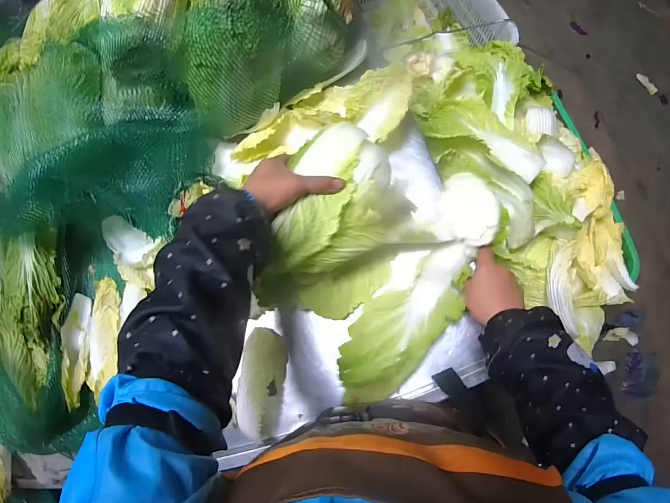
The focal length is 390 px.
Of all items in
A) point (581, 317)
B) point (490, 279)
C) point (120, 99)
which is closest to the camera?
point (490, 279)

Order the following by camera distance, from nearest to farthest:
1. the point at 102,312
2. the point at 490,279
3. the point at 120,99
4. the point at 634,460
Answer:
1. the point at 634,460
2. the point at 490,279
3. the point at 120,99
4. the point at 102,312

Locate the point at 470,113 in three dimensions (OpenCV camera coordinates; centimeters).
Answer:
(25.6, -26.9, 68.2)

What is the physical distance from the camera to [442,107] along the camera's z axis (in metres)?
0.67

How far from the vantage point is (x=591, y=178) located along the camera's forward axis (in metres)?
0.66

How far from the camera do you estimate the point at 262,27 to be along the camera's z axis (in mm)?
450

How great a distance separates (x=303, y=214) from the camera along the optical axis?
0.44 meters

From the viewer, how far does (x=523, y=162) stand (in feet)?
2.10

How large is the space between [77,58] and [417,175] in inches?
23.00

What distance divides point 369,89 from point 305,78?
0.10 m

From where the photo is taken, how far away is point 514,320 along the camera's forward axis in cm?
38.8

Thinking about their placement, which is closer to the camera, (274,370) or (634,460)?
(634,460)

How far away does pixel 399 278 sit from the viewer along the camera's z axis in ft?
1.74

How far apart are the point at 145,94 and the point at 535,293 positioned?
76.6cm

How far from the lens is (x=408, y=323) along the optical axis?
1.659 feet

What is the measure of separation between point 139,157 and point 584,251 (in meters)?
0.86

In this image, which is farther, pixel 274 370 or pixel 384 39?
pixel 384 39

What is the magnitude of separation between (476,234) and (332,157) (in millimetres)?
218

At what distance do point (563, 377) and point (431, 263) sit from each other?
24.9 centimetres

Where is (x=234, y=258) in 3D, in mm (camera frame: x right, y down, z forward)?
(-92, 7, 345)

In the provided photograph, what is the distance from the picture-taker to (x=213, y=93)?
1.623ft

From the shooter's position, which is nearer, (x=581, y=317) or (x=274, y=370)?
(x=274, y=370)

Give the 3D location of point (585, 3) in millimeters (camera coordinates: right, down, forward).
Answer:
(1363, -1430, 1520)
